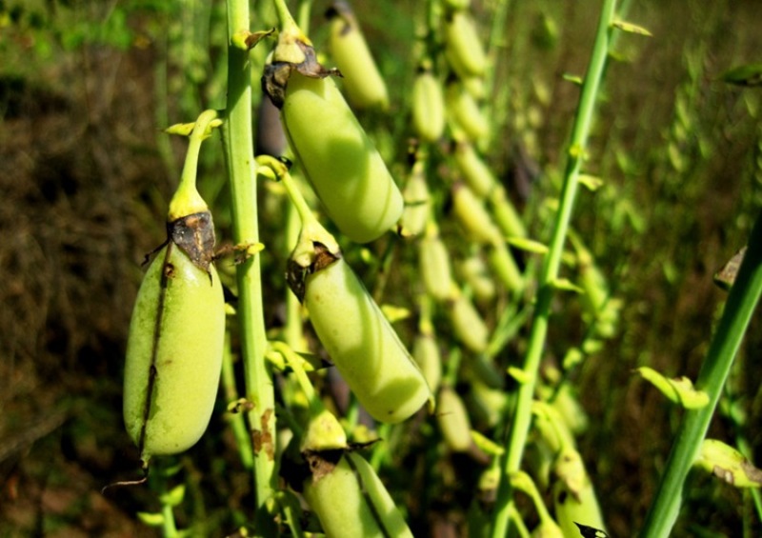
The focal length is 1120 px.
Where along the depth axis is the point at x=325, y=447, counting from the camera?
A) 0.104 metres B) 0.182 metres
B
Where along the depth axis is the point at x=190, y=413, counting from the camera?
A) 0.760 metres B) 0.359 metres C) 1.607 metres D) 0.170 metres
D
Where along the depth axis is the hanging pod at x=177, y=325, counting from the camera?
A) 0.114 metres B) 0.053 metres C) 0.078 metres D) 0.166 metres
D
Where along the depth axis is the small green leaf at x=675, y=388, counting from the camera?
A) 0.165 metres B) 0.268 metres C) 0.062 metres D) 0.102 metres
A
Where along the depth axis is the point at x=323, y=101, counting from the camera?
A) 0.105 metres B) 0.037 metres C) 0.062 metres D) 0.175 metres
D
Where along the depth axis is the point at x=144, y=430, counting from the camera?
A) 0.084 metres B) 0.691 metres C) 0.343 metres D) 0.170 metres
D
